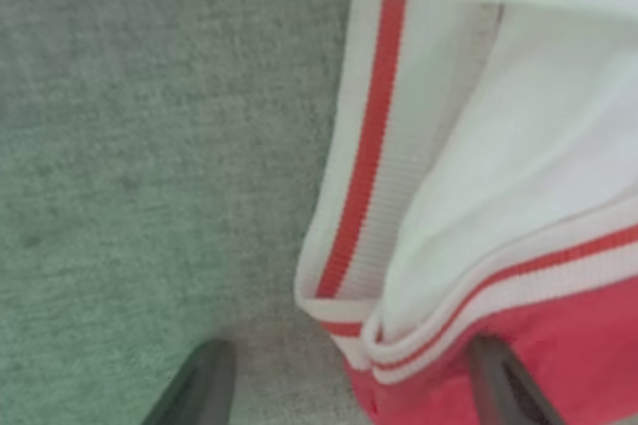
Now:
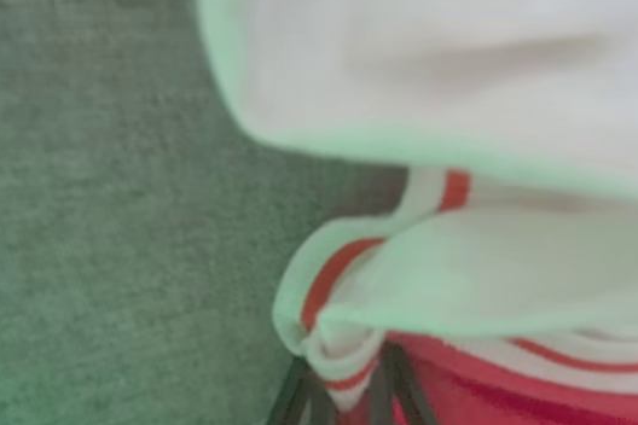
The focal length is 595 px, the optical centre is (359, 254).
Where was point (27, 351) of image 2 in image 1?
[71, 118]
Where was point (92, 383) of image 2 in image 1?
[125, 152]
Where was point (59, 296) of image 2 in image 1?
[99, 67]
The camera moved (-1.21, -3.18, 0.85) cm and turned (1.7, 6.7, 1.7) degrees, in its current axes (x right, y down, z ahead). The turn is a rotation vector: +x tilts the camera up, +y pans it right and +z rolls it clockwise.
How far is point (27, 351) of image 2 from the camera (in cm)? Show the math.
Same point in image 1: (71, 118)
Lens distortion: small
Without the rotation = (71, 118) rotated by (-1.7, -6.7, -1.7) degrees = (-22, 138)
Parallax in y = 138 - 351 = -213 px
Pixels from centre = 138 - 254 = -116 px
Depth = (focal length * move down - pixels from centre * move ahead) / parallax = (595 * (-3.18) - (-116) * 0.85) / (-213) = (-1892.1 - (-98.6)) / (-213) = -1793.5 / (-213) = 8.4 cm
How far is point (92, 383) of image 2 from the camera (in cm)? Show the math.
Same point in image 1: (125, 152)
Lens distortion: small
Without the rotation = (125, 152) rotated by (-1.7, -6.7, -1.7) degrees = (39, 173)
Parallax in y = 173 - 383 = -210 px
Pixels from centre = 173 - 254 = -81 px
Depth = (focal length * move down - pixels from centre * move ahead) / parallax = (595 * (-3.18) - (-81) * 0.85) / (-210) = (-1892.1 - (-68.85)) / (-210) = -1823.25 / (-210) = 8.7 cm
